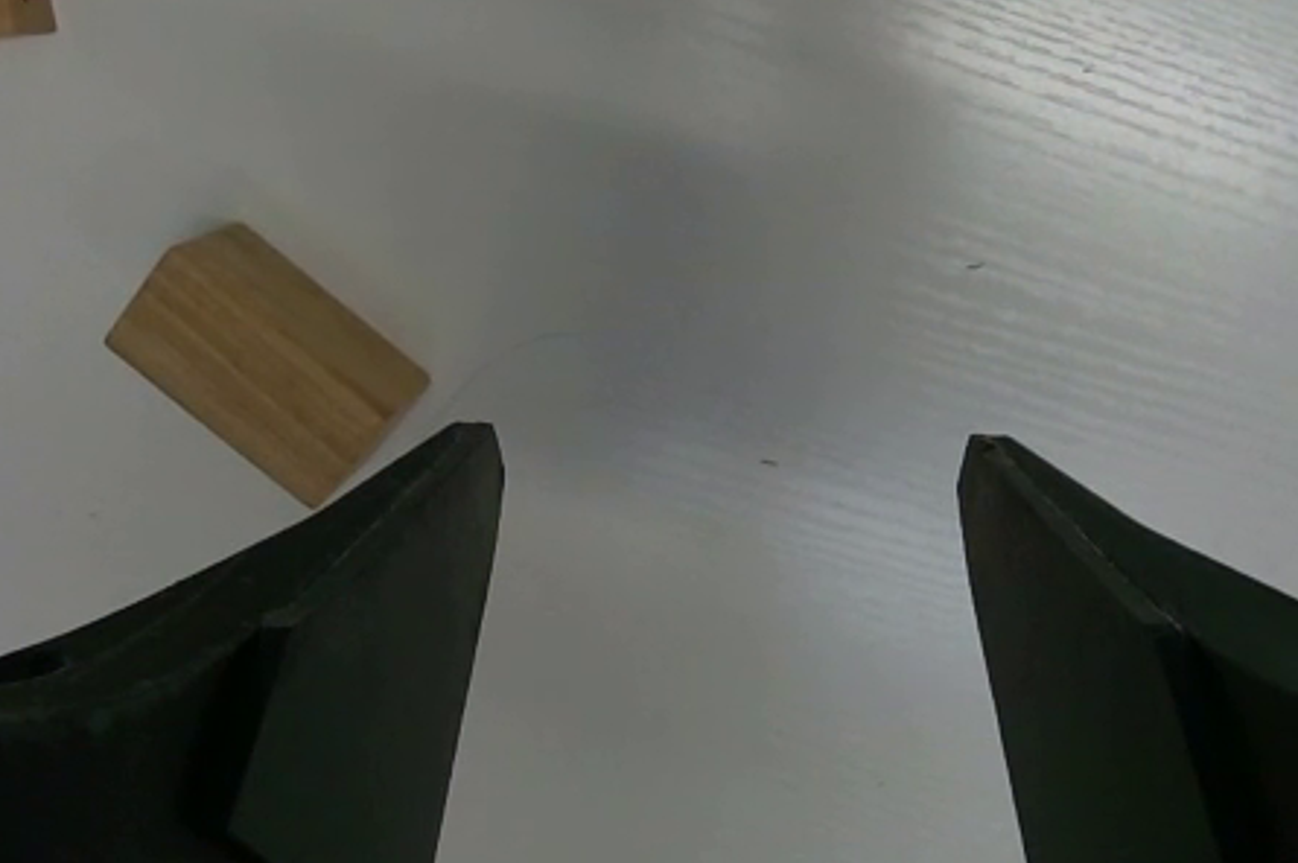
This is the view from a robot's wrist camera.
Can you estimate how wide the tan block actually is? Report lengths in centimetres. about 4.0 cm
What is the longest dimension of the tan block? Report lengths in centimetres. about 6.0 cm
Report the depth value at the tan block. Report lengths in centimetres. about 24.7 cm
